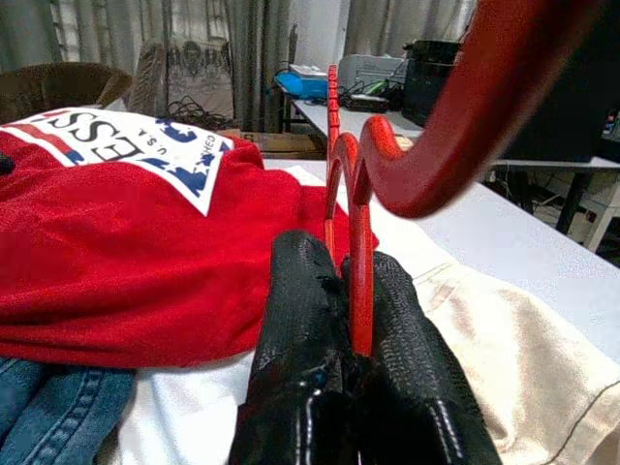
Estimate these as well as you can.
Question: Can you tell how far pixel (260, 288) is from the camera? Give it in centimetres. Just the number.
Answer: 23

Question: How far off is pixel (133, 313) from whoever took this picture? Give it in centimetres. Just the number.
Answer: 19

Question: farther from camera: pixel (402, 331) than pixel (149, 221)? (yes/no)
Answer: No.

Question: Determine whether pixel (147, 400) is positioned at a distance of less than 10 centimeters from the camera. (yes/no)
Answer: No.

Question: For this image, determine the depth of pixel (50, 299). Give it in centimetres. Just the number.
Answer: 18

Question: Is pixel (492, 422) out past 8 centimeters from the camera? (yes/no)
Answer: Yes.

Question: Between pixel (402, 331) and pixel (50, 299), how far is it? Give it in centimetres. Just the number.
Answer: 17

